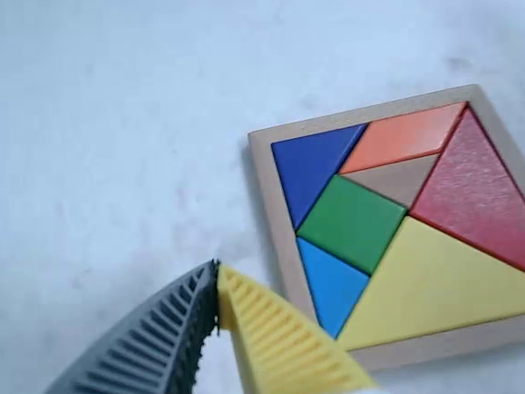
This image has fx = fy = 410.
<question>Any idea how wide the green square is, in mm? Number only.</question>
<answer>35</answer>
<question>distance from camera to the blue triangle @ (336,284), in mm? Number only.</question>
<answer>166</answer>
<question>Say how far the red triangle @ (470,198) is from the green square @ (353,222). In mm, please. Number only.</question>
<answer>52</answer>
